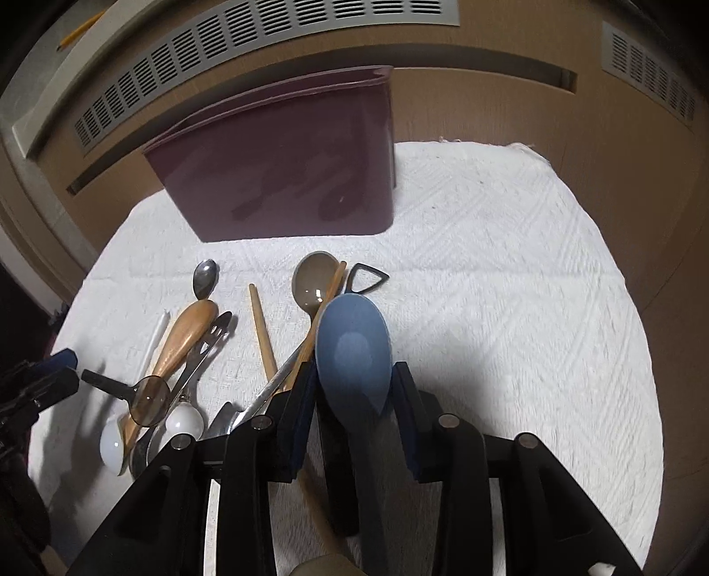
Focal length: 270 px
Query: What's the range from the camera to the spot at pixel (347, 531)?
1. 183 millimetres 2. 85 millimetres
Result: 2. 85 millimetres
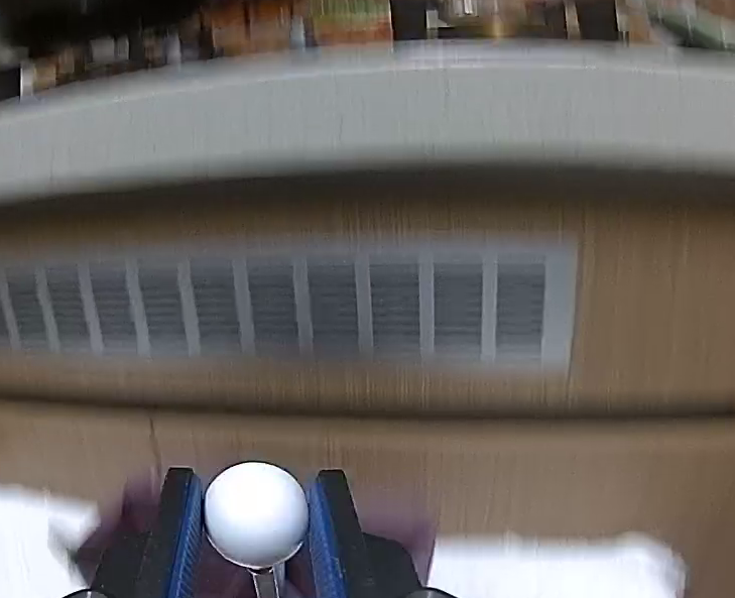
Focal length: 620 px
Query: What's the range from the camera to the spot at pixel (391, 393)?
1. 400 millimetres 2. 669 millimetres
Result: 1. 400 millimetres
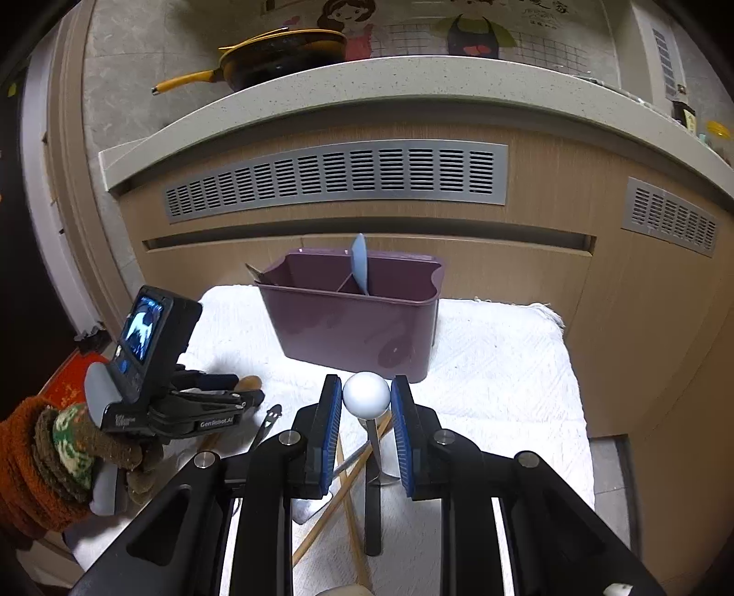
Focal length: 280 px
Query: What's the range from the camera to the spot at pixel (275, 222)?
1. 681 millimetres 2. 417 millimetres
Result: 2. 417 millimetres
